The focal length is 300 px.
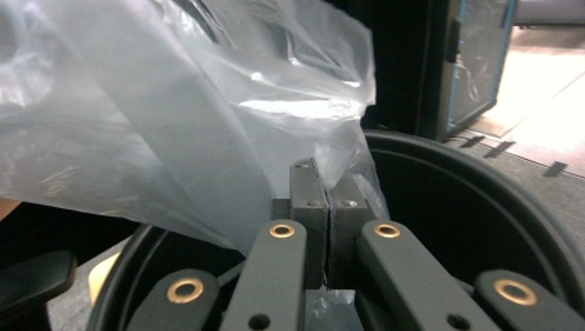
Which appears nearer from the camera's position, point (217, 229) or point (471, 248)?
point (217, 229)

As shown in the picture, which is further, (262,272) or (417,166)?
(417,166)

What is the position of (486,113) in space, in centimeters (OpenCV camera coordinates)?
(124.3, -32.8, 190.3)

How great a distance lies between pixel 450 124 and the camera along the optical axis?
165.8 cm

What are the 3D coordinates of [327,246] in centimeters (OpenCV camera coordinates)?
(1.0, 2.3, 8.5)

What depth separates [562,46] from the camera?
99.37 inches

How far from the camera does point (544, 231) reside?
0.151 metres

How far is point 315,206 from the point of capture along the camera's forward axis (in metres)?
0.082

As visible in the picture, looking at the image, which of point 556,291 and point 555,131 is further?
point 555,131

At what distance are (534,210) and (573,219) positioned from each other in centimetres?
143.2

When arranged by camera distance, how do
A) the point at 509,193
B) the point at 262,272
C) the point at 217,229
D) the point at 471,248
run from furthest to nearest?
the point at 471,248, the point at 509,193, the point at 217,229, the point at 262,272

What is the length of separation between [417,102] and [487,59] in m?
0.525

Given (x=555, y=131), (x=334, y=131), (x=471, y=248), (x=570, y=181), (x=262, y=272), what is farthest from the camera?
(x=555, y=131)

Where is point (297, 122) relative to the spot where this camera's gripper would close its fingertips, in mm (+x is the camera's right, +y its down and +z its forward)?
(-6, -25, 17)

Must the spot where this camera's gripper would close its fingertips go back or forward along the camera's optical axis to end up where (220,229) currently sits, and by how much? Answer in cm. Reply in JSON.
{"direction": "forward", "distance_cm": 3.7}

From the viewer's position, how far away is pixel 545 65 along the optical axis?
229.9 centimetres

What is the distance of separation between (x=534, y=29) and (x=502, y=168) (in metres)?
2.471

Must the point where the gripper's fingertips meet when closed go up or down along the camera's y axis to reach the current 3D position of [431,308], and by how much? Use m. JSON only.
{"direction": "down", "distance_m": 0.017}

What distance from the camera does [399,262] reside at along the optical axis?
0.061 metres

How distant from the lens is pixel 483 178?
18.8 centimetres

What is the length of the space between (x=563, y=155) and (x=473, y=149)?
0.386 metres

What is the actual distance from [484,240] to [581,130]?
6.651 feet

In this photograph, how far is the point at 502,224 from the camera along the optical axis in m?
0.178

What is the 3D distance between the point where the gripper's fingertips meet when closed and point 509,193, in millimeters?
133

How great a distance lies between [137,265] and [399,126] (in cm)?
168.6

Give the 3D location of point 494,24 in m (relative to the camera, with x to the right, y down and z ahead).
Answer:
(1.054, -0.733, 1.546)

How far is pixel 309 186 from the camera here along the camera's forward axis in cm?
9.1
